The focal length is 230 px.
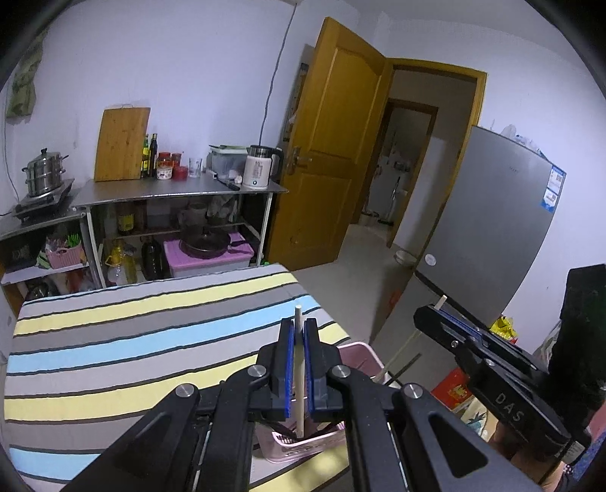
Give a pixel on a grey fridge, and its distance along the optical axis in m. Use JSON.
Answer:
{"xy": [492, 227], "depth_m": 0.702}

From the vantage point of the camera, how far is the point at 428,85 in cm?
193.2

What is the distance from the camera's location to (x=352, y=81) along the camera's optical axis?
120.0 centimetres

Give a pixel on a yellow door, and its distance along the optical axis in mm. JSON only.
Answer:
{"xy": [333, 144], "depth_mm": 1460}

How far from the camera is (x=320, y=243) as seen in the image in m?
1.975

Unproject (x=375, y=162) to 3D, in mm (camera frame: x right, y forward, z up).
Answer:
(1118, 3083, 1518)

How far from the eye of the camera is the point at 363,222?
3.452 metres

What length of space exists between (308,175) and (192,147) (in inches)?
31.35

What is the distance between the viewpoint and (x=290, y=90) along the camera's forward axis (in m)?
1.366

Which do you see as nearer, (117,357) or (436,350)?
(117,357)

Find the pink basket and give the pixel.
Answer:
(303, 447)

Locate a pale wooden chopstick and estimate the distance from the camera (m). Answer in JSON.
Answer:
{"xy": [299, 379], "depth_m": 0.117}

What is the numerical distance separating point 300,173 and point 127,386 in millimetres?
1444

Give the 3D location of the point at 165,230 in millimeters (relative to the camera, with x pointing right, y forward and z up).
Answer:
(-830, 1258, 212)

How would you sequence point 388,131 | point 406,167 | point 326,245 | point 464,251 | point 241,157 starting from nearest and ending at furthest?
point 464,251, point 241,157, point 326,245, point 388,131, point 406,167

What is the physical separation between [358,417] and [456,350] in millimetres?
101

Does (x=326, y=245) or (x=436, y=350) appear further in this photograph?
(x=326, y=245)

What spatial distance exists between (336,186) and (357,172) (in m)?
0.254

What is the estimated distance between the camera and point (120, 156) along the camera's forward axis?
929mm

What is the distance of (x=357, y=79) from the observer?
3.972 feet

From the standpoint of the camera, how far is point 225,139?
134.1 cm
